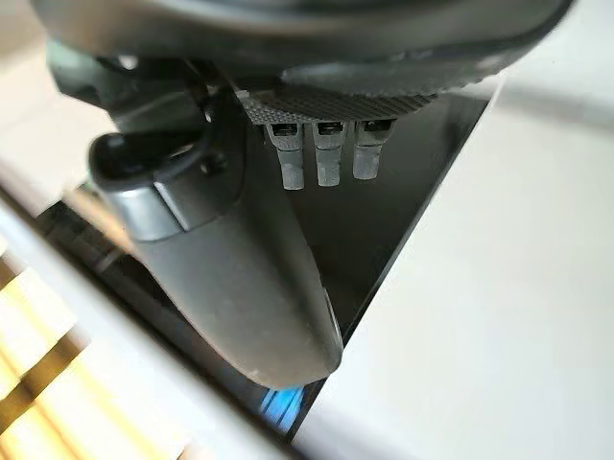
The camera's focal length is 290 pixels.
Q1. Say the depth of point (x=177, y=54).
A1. Around 0.046 m

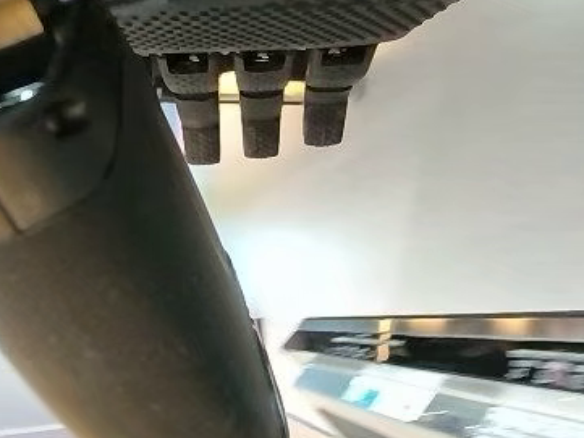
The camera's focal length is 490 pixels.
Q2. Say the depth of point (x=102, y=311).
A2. Around 0.060 m

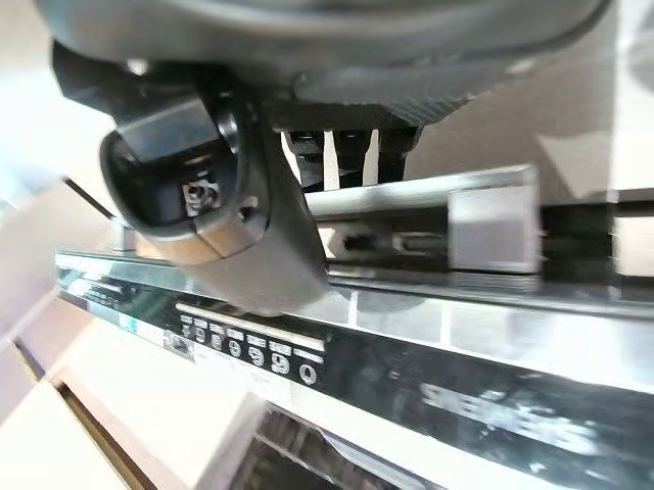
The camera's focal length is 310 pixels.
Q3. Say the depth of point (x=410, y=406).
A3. Around 0.090 m

